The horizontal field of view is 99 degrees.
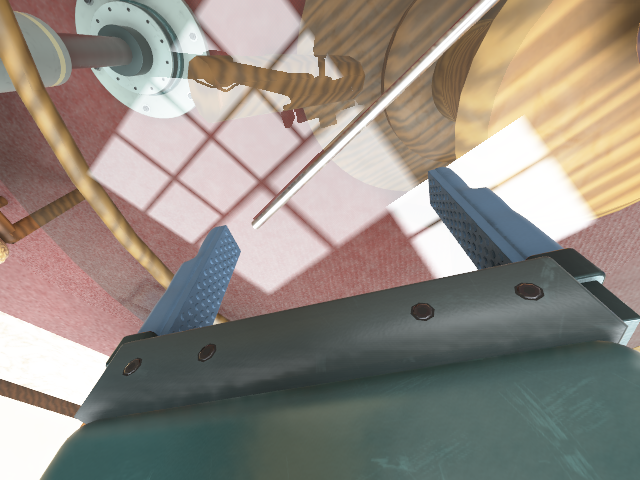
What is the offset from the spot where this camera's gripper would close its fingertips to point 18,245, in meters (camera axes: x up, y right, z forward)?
(-0.040, -1.416, 1.134)

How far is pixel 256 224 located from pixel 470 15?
284 millimetres

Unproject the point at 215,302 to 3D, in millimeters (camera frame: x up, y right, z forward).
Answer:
(-29, -48, 126)

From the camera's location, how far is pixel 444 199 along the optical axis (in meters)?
0.122

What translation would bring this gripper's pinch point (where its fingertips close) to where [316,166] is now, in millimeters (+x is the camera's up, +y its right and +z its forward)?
(65, -7, 144)

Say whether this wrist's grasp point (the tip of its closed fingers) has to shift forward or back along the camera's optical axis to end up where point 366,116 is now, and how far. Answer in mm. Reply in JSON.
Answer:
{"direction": "forward", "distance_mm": 116}

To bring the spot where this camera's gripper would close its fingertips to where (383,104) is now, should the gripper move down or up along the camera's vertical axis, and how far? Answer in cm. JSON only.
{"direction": "up", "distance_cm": 11.5}

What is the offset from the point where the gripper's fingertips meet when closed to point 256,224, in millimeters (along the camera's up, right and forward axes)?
(5, -81, 186)

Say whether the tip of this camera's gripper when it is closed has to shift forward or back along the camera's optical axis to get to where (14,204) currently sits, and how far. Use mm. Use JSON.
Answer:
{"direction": "forward", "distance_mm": 1013}

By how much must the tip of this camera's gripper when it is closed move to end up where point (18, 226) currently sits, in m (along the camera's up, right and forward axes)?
(0.027, -0.914, 0.676)

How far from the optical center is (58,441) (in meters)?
2.002

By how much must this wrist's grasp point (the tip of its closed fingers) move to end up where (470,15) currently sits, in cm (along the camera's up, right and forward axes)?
(17.0, 12.0, 7.3)

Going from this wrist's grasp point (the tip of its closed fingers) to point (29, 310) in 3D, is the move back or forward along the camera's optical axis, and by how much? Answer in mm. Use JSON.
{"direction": "forward", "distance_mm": 1388}

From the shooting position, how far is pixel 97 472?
4.9cm

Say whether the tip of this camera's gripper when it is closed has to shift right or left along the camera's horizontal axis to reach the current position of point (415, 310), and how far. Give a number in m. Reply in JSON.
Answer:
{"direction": "right", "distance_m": 0.017}

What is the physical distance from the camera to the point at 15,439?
73.53 inches

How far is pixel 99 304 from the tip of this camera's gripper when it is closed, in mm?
1861

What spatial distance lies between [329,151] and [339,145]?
12 millimetres

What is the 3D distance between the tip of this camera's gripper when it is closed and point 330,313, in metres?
0.093
